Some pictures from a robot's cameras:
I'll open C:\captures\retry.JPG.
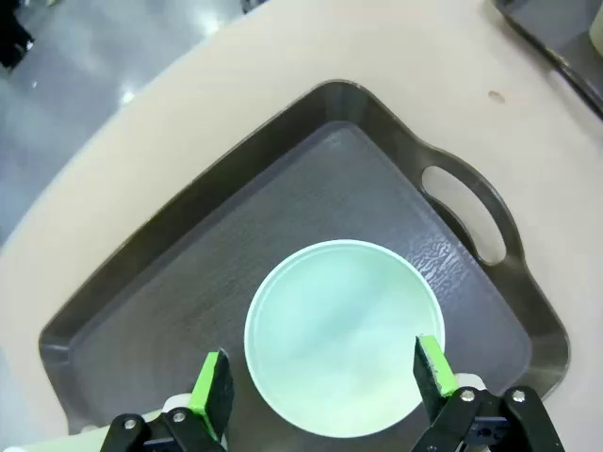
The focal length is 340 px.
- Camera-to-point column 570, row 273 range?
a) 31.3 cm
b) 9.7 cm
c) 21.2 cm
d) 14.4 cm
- c)
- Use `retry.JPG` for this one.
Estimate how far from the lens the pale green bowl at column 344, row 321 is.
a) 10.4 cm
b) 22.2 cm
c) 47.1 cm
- b)
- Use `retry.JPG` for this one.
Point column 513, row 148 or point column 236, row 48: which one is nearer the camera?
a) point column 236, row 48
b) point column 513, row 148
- b)
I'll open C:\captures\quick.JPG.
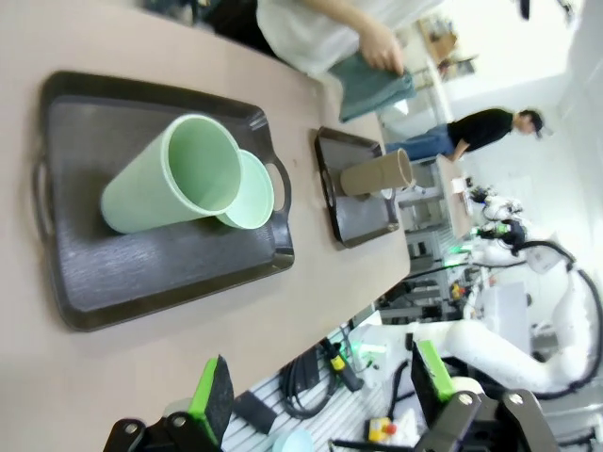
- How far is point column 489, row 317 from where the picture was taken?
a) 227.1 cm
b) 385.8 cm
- a)
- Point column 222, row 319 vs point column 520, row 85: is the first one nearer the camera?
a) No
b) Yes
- b)
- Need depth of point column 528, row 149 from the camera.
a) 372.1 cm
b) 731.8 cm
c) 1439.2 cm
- a)
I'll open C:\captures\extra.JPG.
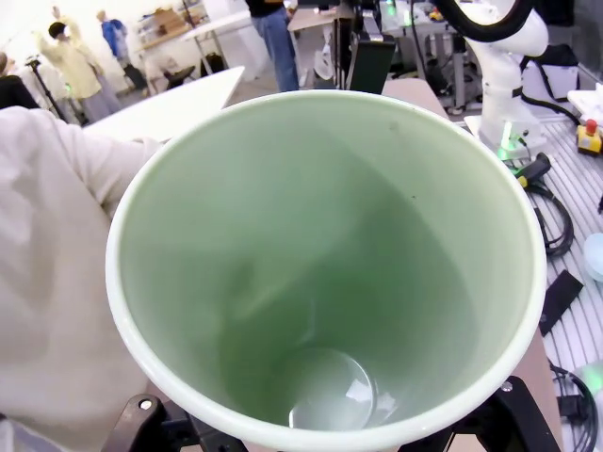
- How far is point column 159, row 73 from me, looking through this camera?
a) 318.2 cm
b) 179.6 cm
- a)
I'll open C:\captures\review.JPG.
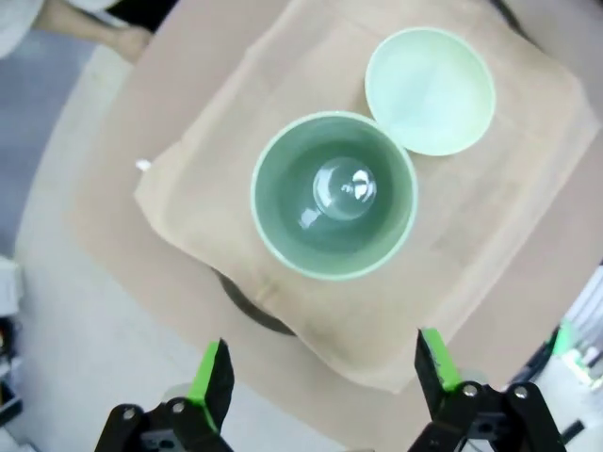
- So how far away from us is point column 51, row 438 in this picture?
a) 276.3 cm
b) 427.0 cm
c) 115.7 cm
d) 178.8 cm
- d)
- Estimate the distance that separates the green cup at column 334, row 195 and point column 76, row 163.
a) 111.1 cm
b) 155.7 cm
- b)
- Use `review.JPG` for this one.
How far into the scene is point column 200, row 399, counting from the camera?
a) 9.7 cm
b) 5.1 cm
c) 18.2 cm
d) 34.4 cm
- a)
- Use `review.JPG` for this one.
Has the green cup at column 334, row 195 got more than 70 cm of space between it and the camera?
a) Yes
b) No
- b)
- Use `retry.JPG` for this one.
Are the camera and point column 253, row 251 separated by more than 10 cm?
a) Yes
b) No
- a)
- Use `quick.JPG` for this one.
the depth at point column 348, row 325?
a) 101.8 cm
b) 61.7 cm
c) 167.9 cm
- a)
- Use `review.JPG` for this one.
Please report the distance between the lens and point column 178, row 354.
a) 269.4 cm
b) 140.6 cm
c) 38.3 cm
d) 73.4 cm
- b)
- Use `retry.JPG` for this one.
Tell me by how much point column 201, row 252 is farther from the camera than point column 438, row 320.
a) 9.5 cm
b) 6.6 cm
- a)
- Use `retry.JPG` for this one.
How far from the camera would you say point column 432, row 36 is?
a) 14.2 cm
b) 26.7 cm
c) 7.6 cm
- b)
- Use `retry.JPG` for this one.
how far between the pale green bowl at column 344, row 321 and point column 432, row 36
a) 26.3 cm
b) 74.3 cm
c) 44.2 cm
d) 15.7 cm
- a)
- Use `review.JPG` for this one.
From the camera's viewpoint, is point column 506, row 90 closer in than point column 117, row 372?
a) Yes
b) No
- a)
